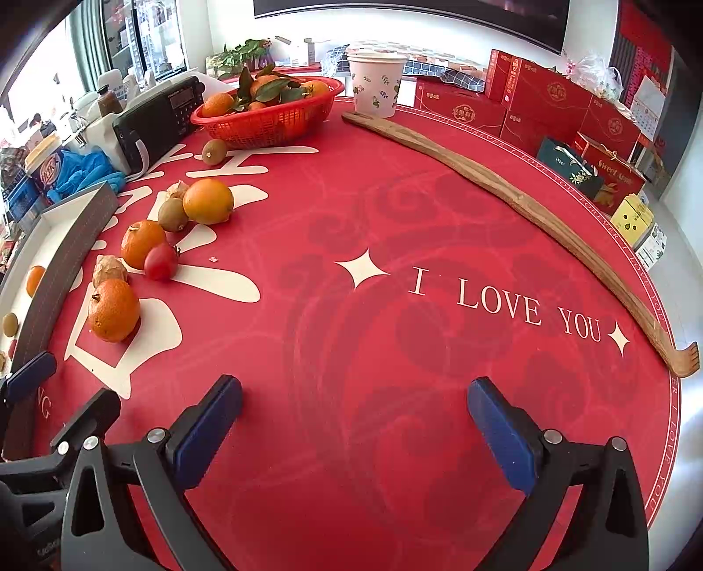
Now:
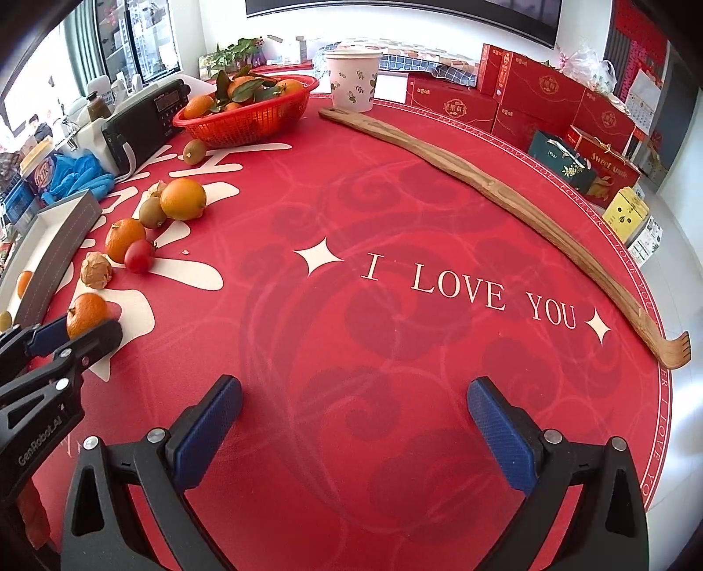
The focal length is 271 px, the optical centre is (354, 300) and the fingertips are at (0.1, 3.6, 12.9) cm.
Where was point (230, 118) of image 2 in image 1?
[254, 118]
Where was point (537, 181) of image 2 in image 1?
[557, 192]
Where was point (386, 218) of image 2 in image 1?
[426, 231]
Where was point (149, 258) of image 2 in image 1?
[172, 264]
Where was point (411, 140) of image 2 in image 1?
[440, 149]
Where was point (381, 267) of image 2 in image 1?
[426, 282]
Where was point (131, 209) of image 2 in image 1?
[145, 210]
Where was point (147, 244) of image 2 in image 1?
[170, 249]
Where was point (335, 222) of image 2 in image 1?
[375, 233]
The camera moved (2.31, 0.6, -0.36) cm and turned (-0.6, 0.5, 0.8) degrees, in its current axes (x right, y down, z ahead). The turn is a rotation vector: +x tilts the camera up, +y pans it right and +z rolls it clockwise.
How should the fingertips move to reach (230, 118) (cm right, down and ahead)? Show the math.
Same point in image 1: (254, 118)
Lens distortion: too large to triangulate
Depth by eye ≈ 18.6 cm
Right of the camera ≈ -11.3 cm
Down from the camera ≈ -16.5 cm
Offset = (right, down, depth) − fingertips = (-11.3, -16.5, 18.6) − (0.1, 3.6, 12.9) = (-11.4, -20.1, 5.7) cm
Between the fingers? no
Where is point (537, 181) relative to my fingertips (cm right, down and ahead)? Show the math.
Same point in image 1: (557, 192)
Lens distortion: too large to triangulate
Depth by eye ≈ 21.3 cm
Right of the camera ≈ 18.9 cm
Down from the camera ≈ -12.3 cm
Offset = (right, down, depth) − fingertips = (18.9, -12.3, 21.3) − (0.1, 3.6, 12.9) = (18.8, -15.9, 8.4) cm
Between the fingers? no
